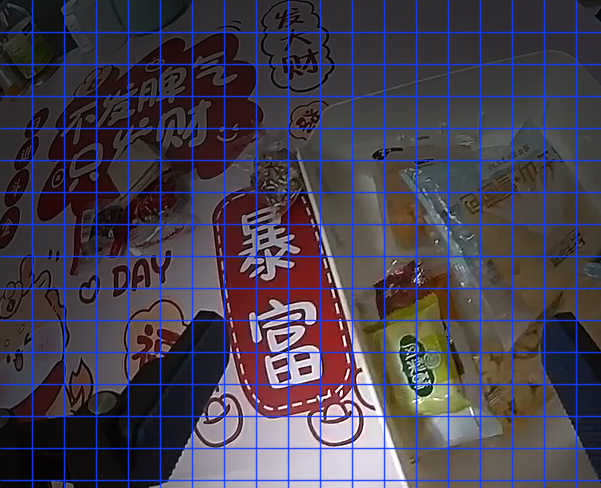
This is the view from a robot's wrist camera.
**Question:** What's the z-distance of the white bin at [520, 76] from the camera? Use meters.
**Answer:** 0.296

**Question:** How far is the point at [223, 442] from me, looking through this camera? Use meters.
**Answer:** 0.293

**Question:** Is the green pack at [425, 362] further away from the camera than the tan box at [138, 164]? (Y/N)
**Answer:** N.

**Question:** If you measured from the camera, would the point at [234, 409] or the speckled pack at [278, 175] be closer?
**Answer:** point at [234, 409]

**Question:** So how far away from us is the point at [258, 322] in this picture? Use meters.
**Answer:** 0.331

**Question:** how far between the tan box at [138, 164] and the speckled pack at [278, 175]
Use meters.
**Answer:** 0.150

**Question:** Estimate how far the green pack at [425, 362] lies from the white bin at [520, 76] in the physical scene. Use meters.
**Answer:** 0.248

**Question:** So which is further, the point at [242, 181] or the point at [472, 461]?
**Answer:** point at [242, 181]

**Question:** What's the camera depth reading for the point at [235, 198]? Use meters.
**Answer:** 0.394

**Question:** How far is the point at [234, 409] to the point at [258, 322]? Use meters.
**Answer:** 0.072

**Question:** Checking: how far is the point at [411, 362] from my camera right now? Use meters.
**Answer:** 0.231

